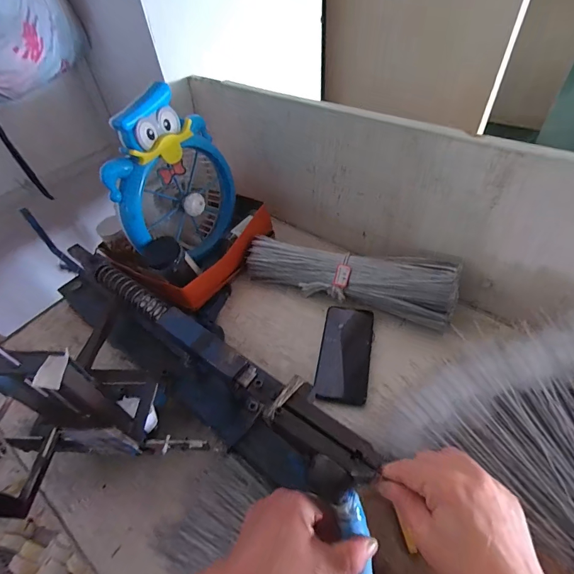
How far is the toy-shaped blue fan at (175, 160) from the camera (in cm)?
62.4
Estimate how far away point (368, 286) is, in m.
0.575
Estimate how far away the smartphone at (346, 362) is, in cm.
56.2
